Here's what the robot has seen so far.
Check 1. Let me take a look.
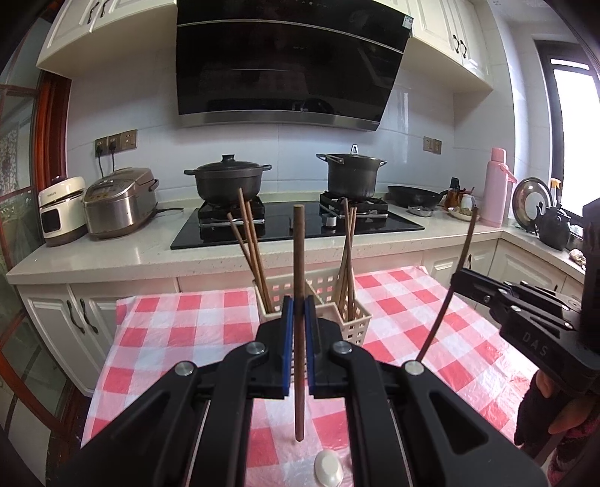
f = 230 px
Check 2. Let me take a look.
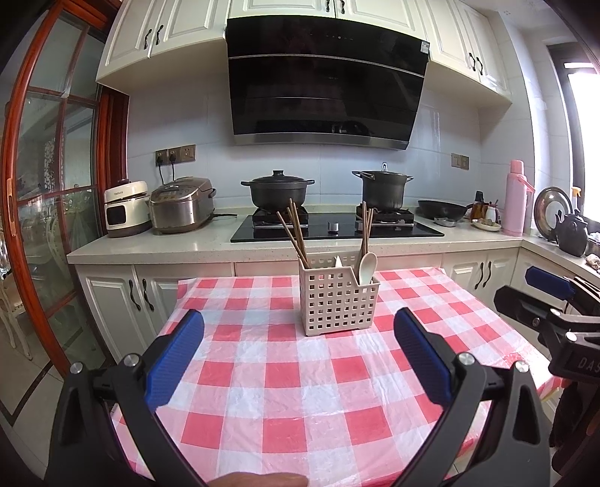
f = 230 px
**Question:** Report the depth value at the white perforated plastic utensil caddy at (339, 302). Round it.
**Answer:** 16 inches.

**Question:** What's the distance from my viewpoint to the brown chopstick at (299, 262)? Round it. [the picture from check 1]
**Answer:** 5 inches.

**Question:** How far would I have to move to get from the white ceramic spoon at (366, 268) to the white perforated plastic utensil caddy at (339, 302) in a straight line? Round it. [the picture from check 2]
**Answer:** 3 inches.

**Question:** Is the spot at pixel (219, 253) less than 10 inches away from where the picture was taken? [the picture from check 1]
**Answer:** No.

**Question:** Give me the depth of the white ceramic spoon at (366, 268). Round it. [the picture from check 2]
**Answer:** 17 inches.

